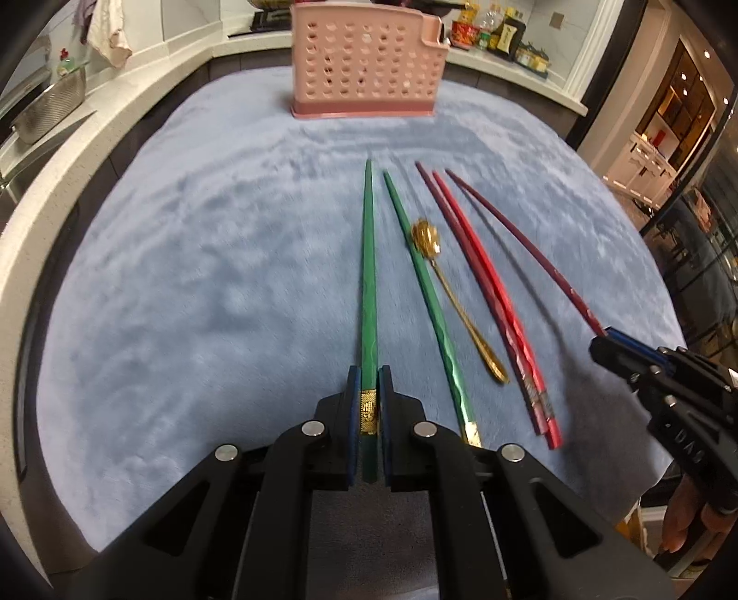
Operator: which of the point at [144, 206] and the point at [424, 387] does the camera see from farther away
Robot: point at [144, 206]
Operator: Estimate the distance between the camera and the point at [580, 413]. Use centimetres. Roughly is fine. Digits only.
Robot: 14
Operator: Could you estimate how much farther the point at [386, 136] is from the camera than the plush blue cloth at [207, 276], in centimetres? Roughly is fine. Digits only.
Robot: 11
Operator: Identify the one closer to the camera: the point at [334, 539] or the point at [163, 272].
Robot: point at [334, 539]
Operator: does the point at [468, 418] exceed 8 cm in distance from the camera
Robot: yep
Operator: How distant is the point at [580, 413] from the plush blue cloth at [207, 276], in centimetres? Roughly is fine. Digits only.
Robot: 26
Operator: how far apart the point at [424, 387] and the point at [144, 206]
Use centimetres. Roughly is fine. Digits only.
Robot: 26
